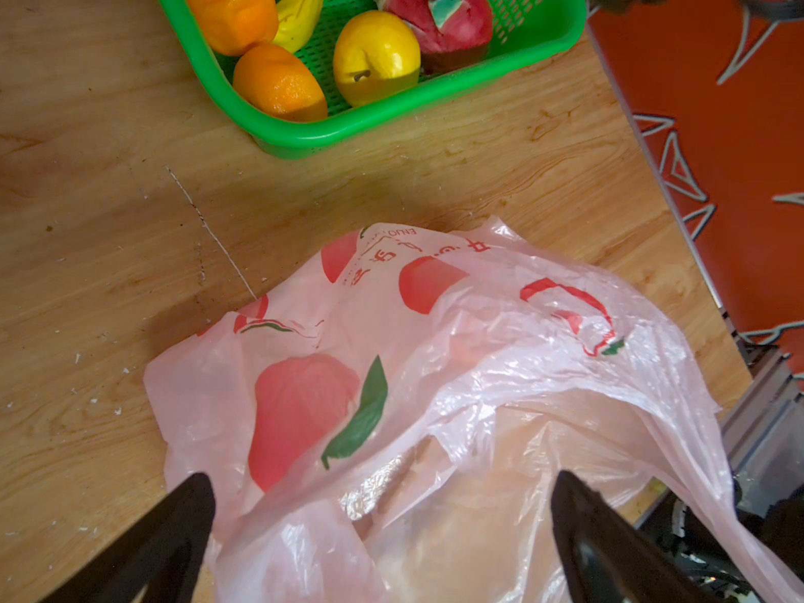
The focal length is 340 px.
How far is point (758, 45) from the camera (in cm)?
41.8
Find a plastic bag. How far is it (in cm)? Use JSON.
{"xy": [441, 366], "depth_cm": 14.4}
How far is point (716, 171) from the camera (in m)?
0.50
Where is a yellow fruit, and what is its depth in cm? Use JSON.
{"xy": [377, 47], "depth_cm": 28.4}
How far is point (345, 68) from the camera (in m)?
0.30
